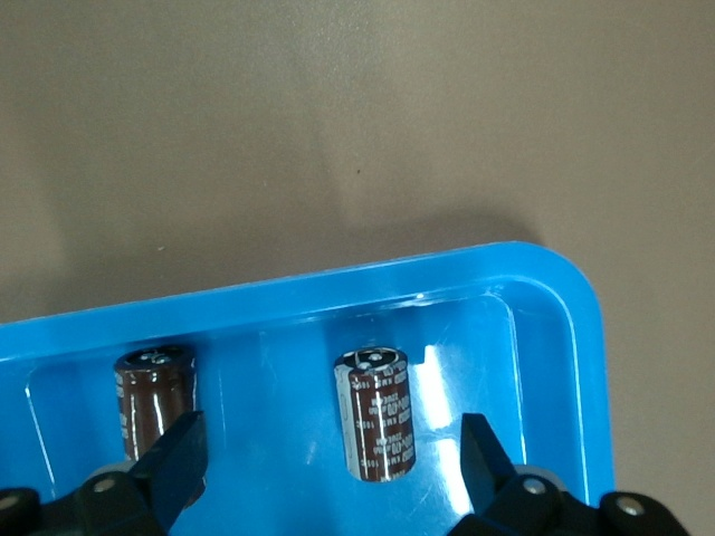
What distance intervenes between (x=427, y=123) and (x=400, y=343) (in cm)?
9.4

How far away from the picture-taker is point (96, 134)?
17.6cm

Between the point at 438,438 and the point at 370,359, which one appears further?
the point at 438,438

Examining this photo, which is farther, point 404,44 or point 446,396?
point 446,396

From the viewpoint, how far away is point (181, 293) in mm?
186

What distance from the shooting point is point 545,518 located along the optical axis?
93 mm

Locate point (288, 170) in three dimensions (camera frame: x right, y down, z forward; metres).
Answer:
(-0.030, -0.043, 0.180)

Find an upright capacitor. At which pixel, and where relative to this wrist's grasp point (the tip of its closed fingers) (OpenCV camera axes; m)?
[379, 414], offset (0.017, -0.008, 0.000)

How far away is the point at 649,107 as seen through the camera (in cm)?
18.1

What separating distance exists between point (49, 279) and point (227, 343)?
0.08 m

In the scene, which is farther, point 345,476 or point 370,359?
point 345,476

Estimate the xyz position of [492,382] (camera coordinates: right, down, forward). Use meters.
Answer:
(0.059, 0.050, 0.195)

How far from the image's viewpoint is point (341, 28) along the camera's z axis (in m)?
0.17

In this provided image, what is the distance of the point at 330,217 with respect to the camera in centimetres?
18.4

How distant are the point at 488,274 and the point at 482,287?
0.038ft

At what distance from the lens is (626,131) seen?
0.598 ft

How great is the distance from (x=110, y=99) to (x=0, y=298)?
0.10 meters

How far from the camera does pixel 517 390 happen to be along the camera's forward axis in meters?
0.20
